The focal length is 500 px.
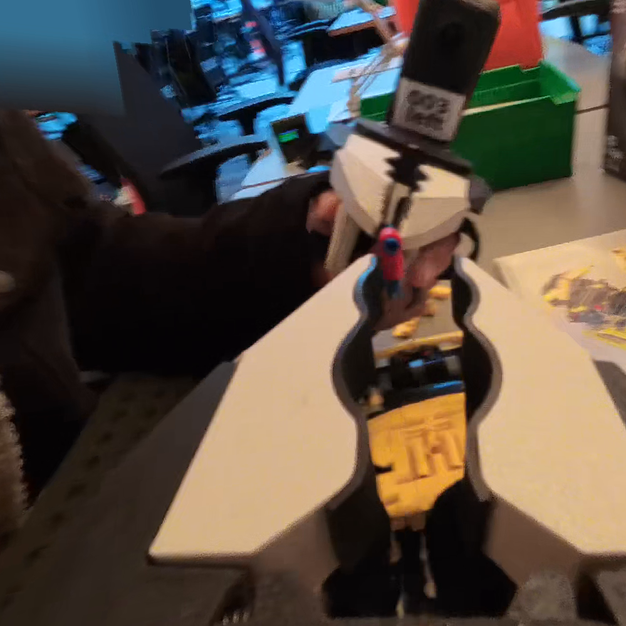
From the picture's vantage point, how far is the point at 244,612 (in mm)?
65

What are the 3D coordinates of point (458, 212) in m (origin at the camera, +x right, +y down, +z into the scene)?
(0.064, -0.043, 0.209)

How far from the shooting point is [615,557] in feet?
0.183

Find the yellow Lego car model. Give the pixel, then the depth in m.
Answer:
[421, 448], 0.232 m

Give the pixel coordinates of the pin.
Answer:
(390, 260)

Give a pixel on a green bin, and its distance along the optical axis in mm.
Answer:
[525, 123], 539 mm

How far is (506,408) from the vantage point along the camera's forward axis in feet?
0.260

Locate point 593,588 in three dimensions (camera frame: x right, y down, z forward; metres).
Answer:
(0.034, 0.034, 0.055)

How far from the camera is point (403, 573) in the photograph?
215 mm

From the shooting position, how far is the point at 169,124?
4.794ft

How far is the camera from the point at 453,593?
0.660ft

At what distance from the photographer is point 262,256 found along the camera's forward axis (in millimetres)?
379

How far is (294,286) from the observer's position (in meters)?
0.375
